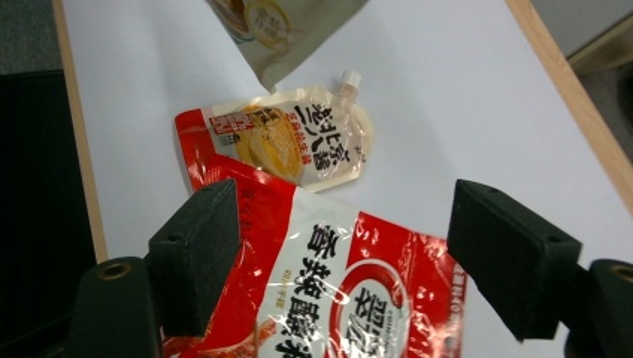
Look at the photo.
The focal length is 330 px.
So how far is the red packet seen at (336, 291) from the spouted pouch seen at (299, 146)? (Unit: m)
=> 0.115m
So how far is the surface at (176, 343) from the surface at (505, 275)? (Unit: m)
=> 0.183m
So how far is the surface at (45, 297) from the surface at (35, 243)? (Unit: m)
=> 0.047m
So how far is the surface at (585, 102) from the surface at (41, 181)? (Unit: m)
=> 0.641m
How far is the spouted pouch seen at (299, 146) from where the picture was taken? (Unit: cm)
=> 25.9cm
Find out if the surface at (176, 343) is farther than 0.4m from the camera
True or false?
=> false
